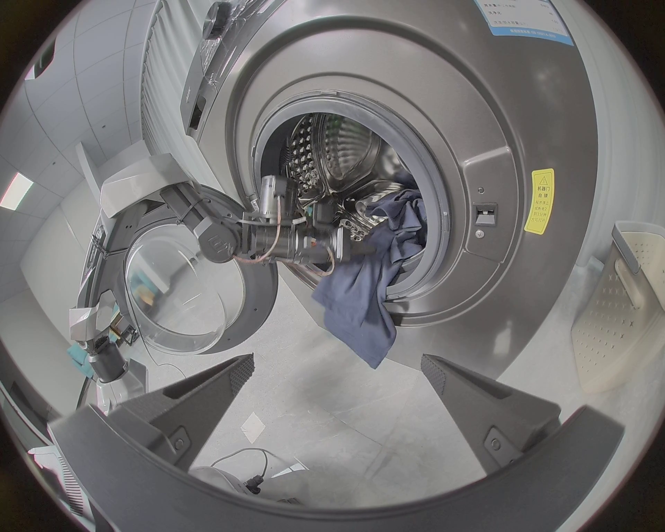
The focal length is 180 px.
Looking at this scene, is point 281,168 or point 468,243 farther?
point 281,168

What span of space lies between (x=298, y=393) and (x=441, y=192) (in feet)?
2.19

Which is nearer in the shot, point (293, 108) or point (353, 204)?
point (293, 108)

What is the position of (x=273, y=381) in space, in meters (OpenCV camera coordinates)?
(-0.228, 0.443, 0.591)

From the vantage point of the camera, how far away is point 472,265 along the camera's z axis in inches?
6.28

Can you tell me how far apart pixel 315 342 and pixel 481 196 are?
68.9 cm

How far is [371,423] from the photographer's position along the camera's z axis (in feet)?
1.24

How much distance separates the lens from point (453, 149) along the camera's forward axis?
4.25 inches

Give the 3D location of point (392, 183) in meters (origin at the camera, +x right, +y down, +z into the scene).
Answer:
(0.159, -0.218, 0.442)

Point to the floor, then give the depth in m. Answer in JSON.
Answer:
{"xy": [294, 333], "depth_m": 0.751}

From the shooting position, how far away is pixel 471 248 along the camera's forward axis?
150 mm

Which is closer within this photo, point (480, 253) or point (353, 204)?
point (480, 253)

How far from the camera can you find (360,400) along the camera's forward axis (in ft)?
1.45

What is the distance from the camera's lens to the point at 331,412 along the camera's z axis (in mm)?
439

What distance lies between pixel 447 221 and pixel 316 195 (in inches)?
19.54

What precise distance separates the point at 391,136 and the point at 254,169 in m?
0.23

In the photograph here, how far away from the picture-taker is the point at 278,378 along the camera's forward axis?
0.59 meters

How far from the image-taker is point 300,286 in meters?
0.50
